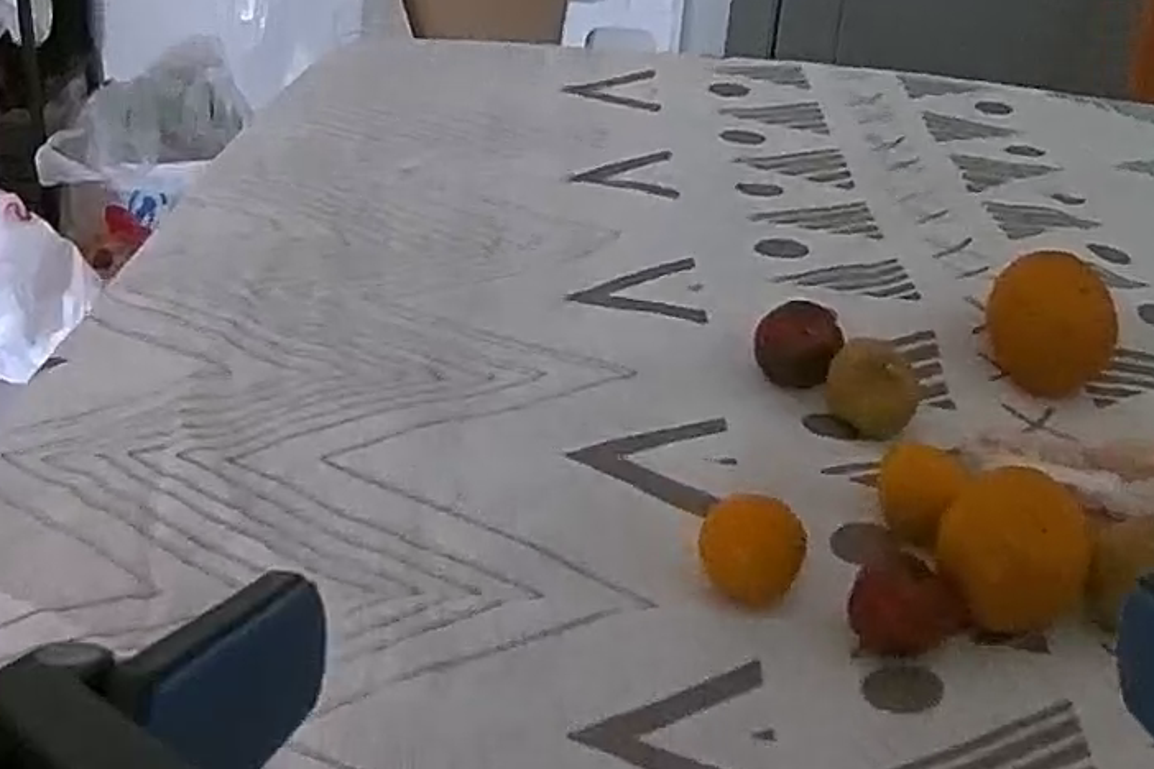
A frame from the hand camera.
(1) If you faced the camera, which of your ears, left or right, would be farther from the large orange at (1016, 543)?
A) left B) right
Solution: B
(2) If the large orange at (1016, 543) slid into the small orange at (752, 543), which way would the small orange at (752, 543) get knocked from the camera's view, left or right?
A) right B) left
Solution: B
(3) Nudging the small orange at (752, 543) so it sits nearer the image's vertical centre line means moving it which way, right or left?
A) right B) left
Solution: B
(4) Which side of the image, left or right, is farther from the red fruit at (906, 608)?
A) left B) right
Solution: A
